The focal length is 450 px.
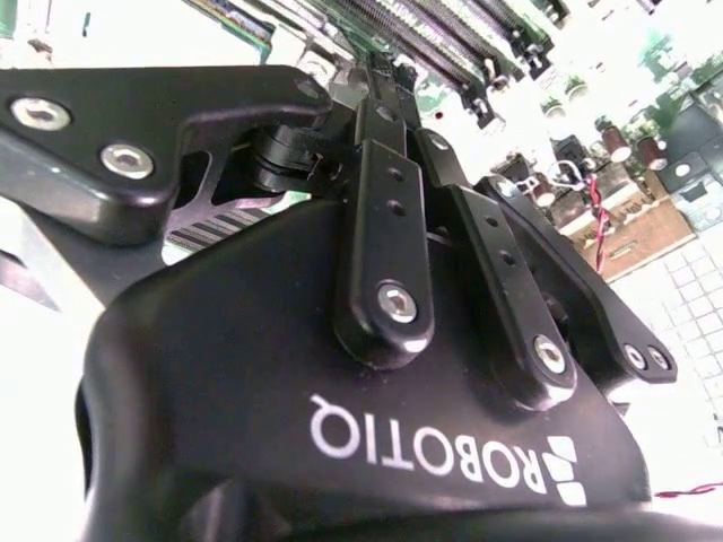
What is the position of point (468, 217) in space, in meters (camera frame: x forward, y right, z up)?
(0.105, 0.026, 0.012)

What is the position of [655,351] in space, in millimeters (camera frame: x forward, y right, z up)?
(105, 70, -20)

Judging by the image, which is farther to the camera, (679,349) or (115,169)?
(679,349)

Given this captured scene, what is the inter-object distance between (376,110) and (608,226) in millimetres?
108

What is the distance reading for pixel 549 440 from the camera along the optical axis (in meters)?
0.076

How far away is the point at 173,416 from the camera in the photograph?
53mm

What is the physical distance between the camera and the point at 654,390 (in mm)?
96

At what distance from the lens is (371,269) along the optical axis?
76mm

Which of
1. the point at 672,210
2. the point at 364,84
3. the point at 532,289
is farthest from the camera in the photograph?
the point at 672,210

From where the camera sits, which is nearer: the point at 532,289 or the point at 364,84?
the point at 532,289

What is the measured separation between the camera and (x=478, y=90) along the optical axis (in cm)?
13.9

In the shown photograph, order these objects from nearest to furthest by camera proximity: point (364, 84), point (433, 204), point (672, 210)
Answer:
point (433, 204)
point (364, 84)
point (672, 210)

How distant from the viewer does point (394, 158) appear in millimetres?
108

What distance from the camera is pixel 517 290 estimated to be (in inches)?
3.54

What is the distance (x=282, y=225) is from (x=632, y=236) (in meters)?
0.145

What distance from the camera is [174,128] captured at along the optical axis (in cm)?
8.5

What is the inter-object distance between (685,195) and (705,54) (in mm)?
44

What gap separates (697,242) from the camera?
151 millimetres

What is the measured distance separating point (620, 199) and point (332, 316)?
5.57 inches

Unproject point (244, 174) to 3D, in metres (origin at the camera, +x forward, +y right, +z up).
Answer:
(0.116, -0.030, 0.024)

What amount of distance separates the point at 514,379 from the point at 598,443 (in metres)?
0.022

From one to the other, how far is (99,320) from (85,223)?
2.0 centimetres

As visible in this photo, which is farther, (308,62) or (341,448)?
(308,62)
